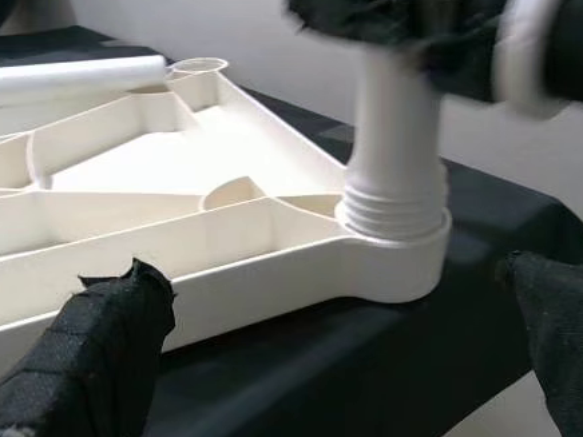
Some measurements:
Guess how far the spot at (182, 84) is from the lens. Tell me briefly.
Depth: 542 mm.

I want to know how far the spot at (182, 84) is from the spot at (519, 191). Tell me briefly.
The distance is about 330 mm.

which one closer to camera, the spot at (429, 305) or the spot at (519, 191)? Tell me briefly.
The spot at (429, 305) is closer to the camera.

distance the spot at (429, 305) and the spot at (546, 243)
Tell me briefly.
About 146 mm apart.

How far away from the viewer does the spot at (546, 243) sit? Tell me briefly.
Somewhere near 397 mm.

